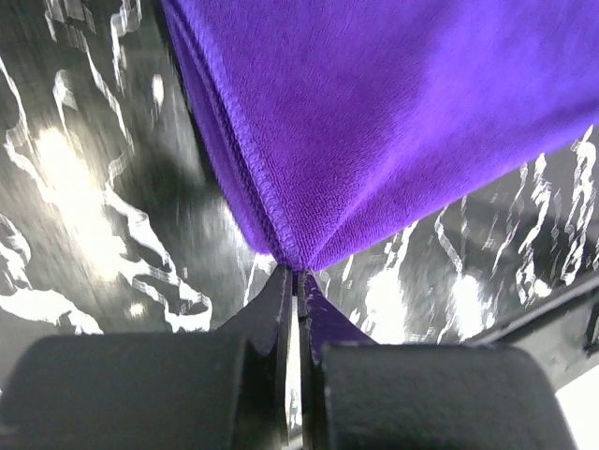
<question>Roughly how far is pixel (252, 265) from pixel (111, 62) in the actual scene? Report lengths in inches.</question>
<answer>4.9 inches</answer>
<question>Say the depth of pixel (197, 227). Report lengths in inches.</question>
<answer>7.8 inches</answer>
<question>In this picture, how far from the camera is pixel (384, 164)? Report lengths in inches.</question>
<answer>7.7 inches</answer>
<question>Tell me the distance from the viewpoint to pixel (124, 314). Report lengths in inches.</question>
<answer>7.9 inches</answer>
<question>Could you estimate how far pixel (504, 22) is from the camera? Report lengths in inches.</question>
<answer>8.6 inches</answer>
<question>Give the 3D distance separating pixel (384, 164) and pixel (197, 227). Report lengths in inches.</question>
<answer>4.2 inches</answer>
